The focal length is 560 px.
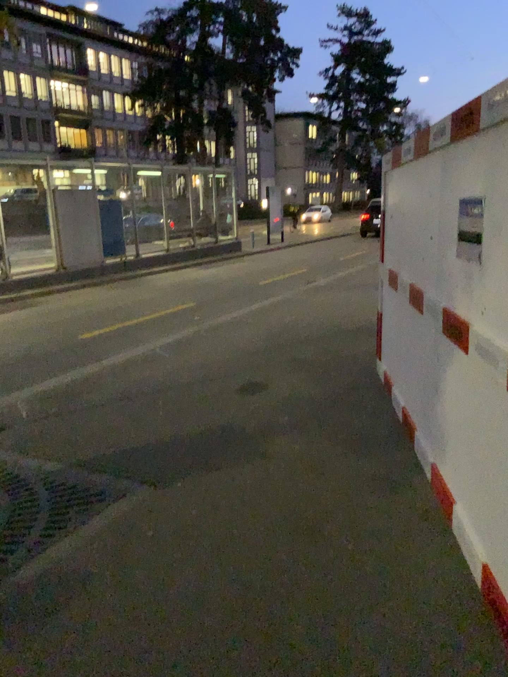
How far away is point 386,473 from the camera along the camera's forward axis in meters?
3.57

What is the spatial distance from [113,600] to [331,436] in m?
2.11

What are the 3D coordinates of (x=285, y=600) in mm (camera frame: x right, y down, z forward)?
(144, 1182, 2465)

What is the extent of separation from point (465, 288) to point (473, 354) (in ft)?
1.04

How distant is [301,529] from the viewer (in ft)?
9.86

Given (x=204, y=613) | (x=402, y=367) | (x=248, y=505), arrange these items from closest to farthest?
(x=204, y=613), (x=248, y=505), (x=402, y=367)

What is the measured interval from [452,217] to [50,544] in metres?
2.66

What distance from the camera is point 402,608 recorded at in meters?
2.38

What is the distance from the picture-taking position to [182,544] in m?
2.91

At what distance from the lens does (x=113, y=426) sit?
14.9ft

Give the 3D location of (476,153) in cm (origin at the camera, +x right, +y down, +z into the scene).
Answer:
(96, -76, 241)

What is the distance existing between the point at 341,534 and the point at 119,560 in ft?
3.74

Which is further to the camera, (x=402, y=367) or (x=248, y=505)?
(x=402, y=367)

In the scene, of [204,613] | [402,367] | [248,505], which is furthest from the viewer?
[402,367]

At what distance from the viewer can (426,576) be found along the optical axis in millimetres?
2576

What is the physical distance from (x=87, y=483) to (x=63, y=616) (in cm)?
125

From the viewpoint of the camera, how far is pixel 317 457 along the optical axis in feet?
12.6

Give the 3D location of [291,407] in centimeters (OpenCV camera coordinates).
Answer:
(33, 65, 481)

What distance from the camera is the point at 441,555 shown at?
272 centimetres

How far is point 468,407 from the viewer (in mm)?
2646

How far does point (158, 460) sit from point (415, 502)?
68.4 inches
